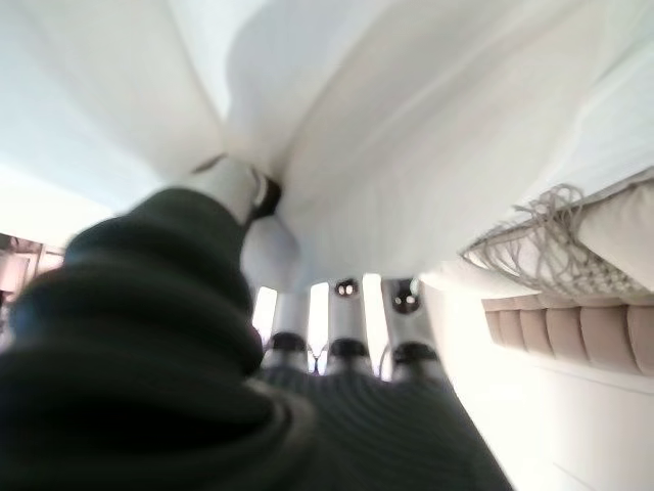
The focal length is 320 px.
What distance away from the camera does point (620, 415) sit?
3.794 feet

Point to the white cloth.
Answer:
(409,152)

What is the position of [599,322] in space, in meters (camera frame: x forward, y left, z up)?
(1.051, -0.953, -0.316)

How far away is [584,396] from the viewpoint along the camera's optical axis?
4.368ft

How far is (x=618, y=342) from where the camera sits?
988 mm

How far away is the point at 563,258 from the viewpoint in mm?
767

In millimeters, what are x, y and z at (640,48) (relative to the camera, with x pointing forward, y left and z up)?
(301, -314, 166)

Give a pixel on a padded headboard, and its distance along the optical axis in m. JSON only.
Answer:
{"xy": [572, 338], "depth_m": 1.167}

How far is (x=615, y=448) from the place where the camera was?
3.821 feet

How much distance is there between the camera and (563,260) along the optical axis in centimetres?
77.2

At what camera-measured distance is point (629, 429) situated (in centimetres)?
111.3

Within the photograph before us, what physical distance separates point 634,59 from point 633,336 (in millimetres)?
1013

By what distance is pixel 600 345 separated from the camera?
3.454ft
